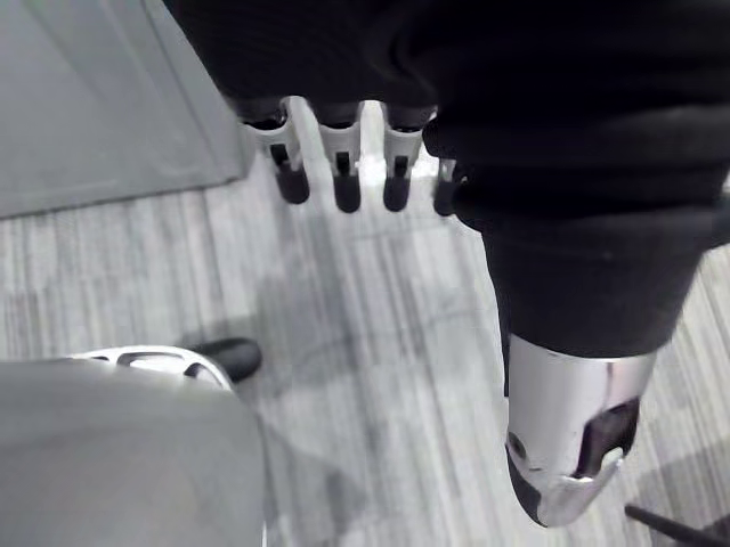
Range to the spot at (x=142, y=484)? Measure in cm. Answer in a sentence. The camera is separated from the spot at (x=142, y=484) by 14.7 cm.
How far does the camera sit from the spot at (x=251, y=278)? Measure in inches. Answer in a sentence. The depth of the spot at (x=251, y=278) is 23.9 in.
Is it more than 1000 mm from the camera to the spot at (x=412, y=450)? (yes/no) no
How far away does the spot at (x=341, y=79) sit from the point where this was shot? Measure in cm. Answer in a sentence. The distance from the camera to the spot at (x=341, y=79) is 7.7 cm.
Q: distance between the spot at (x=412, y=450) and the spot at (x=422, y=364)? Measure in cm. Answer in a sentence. The spot at (x=412, y=450) and the spot at (x=422, y=364) are 15.0 cm apart.
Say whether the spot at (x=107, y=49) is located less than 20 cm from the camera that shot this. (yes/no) no
